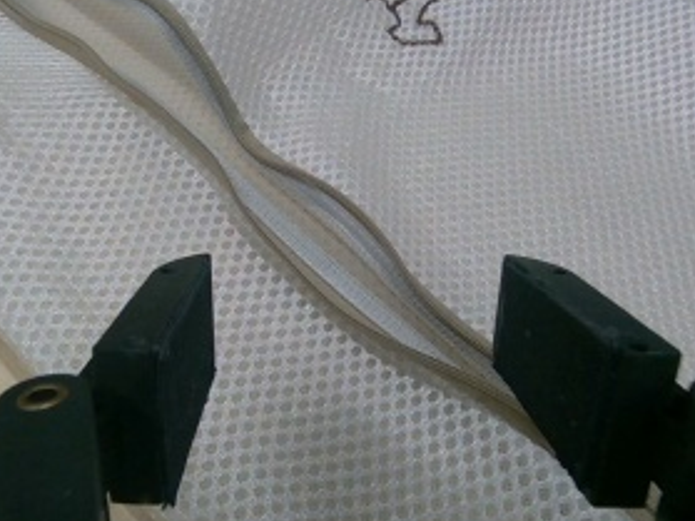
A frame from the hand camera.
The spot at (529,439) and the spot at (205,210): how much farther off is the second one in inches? 1.0 inches
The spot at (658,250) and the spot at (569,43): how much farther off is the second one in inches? 1.4 inches
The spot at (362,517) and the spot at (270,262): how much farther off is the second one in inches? 1.2 inches
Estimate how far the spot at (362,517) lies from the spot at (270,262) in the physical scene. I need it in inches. 2.8 inches
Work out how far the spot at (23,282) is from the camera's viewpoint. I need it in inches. 5.5 inches
